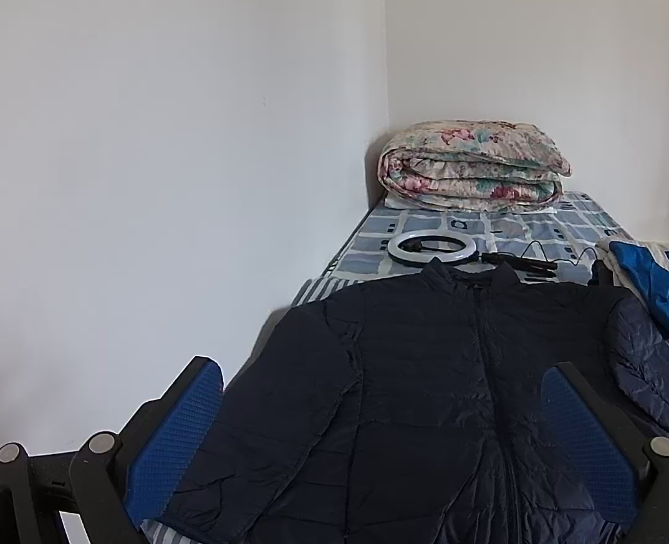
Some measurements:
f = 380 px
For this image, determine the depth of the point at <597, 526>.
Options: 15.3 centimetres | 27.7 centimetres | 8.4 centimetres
27.7 centimetres

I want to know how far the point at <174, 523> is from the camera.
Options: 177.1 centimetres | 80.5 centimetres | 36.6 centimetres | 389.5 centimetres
36.6 centimetres

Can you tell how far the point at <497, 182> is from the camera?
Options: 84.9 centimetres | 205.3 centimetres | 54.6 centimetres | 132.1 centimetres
132.1 centimetres

